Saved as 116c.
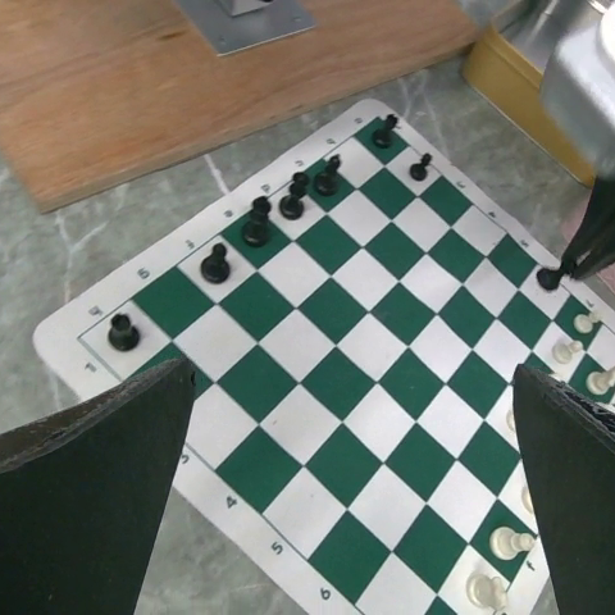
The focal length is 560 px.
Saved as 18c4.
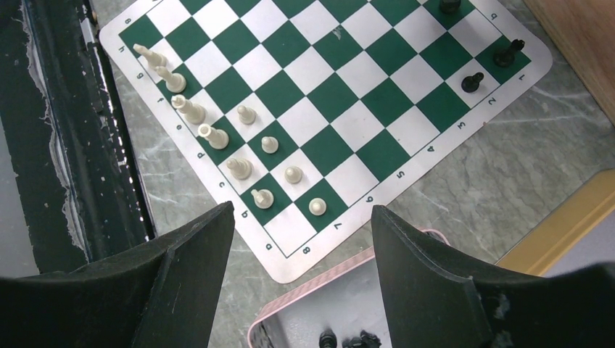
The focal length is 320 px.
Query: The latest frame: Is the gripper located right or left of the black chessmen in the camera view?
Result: left
